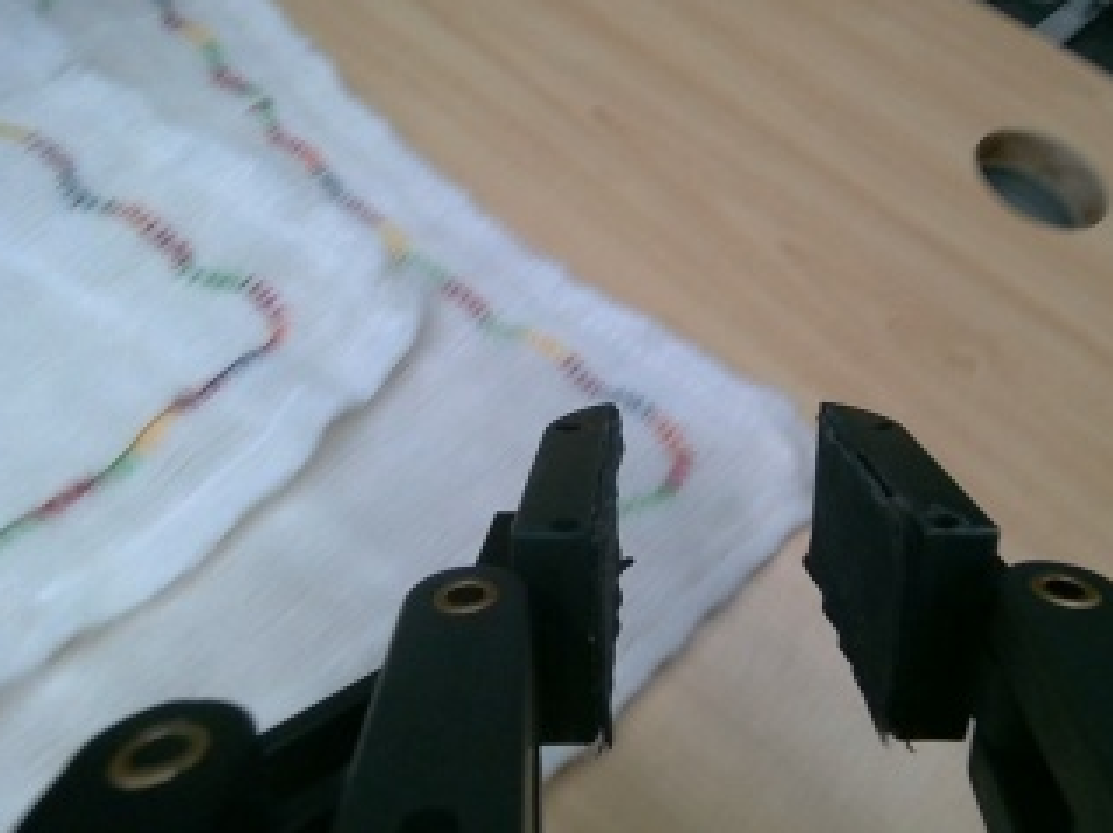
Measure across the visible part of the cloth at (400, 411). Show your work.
Physical size ≈ 17.8 cm
Edges: (19, 411), (792, 411)
Size in the image = 792 - 19 = 773 px
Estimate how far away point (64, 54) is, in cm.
21.9
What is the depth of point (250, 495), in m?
0.16
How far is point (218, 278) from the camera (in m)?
0.19
